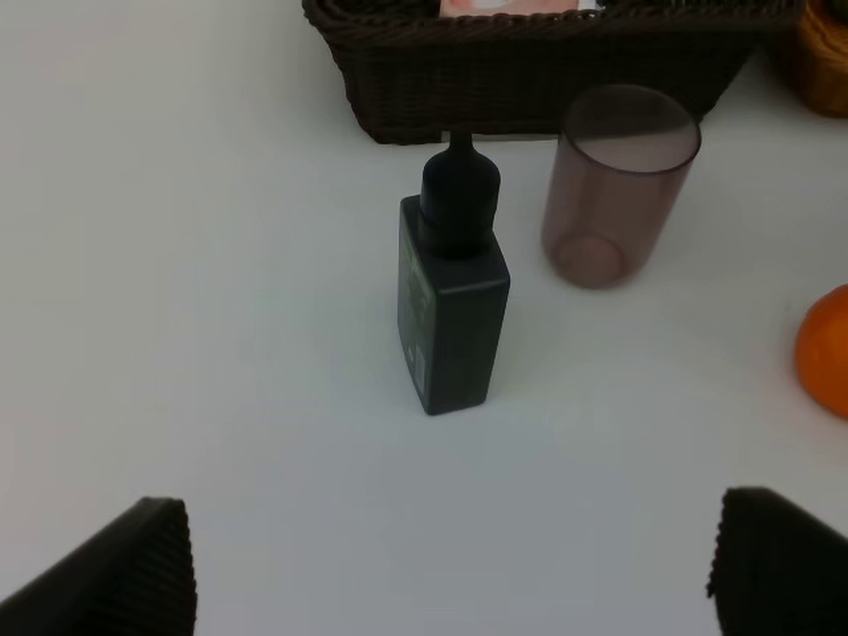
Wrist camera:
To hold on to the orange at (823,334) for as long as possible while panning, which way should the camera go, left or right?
right
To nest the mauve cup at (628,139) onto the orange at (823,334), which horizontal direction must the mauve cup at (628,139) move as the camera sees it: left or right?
right
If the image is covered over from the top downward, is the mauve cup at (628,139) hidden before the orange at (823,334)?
yes
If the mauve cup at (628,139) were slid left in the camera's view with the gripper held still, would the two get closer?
yes
